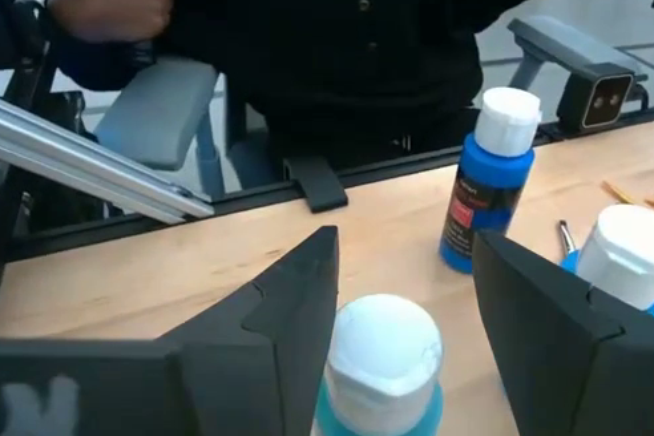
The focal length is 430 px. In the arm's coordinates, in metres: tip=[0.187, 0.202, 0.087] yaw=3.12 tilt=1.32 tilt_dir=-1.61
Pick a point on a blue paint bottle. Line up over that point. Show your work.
Blue paint bottle: pixel (496, 161)
Spot straight below the gripper: below the image
Gap right in the image: about 0.047 m
Gap up in the image: about 0.092 m
Image right, in the arm's axes = (cos(yaw), sin(yaw)) = (cos(3.12), sin(3.12)) = (-1.000, 0.022)
Image up, in the arm's axes = (-sin(yaw), cos(yaw)) = (-0.022, -1.000)
Move = gap right * image right + gap up * image up = 0.047 * (-1.000, 0.022) + 0.092 * (-0.022, -1.000) = (-0.049, -0.091) m
Target = tip + move = (0.187, 0.202) + (-0.049, -0.091) = (0.138, 0.111) m
Length of the move = sqrt((-0.049)^2 + (-0.091)^2) = 0.103 m
Already lined up (within 0.02 m)? 0.103 >= 0.02, so no
